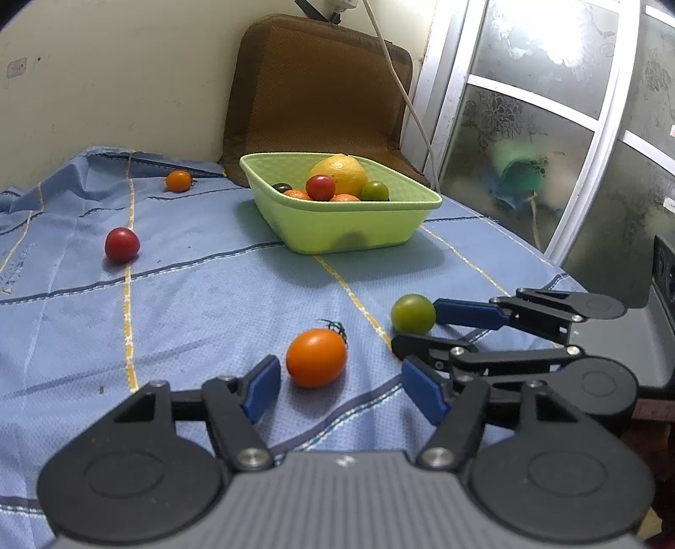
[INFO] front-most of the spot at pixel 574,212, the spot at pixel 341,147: The spot at pixel 574,212.
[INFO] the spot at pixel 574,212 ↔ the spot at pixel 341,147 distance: 429 mm.
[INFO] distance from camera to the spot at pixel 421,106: 585 mm.
